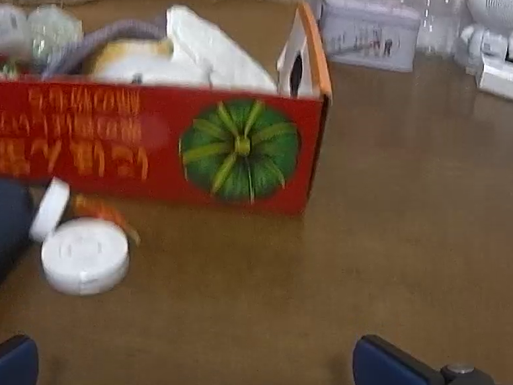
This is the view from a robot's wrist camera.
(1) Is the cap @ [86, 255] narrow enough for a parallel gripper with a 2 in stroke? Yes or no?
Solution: yes
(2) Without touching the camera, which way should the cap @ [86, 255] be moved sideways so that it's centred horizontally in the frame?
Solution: right
